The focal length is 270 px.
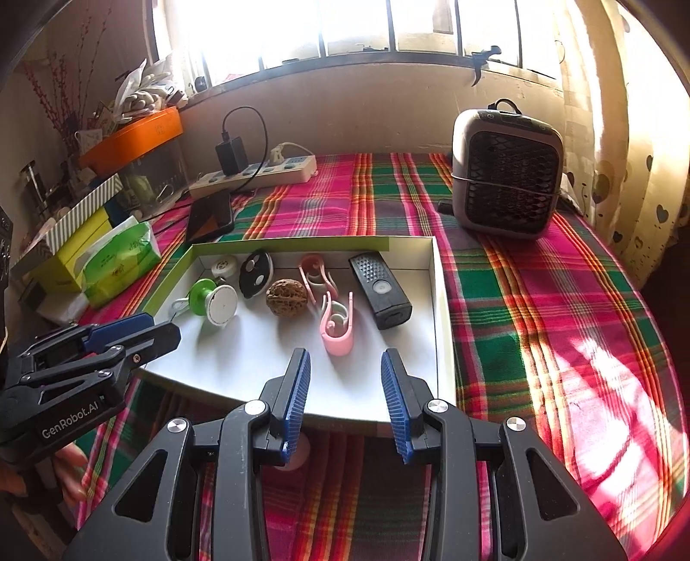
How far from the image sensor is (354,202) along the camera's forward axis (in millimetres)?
333

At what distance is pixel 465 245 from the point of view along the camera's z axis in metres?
0.248

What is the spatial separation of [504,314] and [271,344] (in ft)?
0.604

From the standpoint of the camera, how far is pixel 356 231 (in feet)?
0.929

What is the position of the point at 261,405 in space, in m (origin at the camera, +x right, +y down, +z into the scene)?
(-0.026, 0.038, 0.078)

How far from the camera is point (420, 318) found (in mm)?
191

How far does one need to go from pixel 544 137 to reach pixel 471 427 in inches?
9.88

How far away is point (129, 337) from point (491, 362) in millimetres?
228

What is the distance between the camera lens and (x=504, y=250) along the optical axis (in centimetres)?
23.6

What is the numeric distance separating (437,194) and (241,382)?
32.9 cm

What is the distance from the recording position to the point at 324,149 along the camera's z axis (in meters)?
0.520

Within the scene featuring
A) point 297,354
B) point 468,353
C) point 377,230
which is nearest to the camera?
point 297,354

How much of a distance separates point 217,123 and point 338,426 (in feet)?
2.154

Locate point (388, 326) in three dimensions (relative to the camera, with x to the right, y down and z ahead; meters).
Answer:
(0.032, 0.026, 0.184)

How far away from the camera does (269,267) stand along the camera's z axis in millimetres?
220

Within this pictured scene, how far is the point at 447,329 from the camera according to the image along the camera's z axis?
14.3cm

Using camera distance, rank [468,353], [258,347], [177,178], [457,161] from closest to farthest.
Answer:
[468,353] → [258,347] → [457,161] → [177,178]

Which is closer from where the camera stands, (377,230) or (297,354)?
(297,354)

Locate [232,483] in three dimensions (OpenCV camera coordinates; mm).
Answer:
(-26, 45, 46)

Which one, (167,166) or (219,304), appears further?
(167,166)

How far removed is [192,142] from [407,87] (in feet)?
1.692

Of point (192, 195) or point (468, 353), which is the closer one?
point (468, 353)

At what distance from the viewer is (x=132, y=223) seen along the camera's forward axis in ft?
0.898
